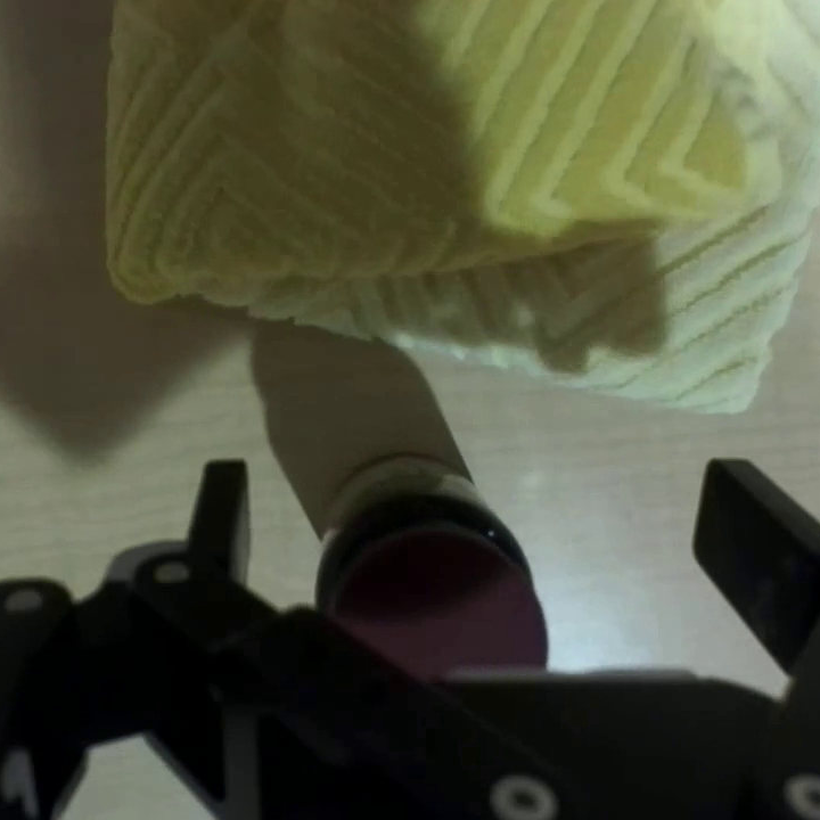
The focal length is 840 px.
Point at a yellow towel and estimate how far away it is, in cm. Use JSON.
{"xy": [491, 180], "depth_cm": 18.1}
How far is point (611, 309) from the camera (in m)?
0.21
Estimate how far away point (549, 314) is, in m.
0.21
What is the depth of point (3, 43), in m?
0.23
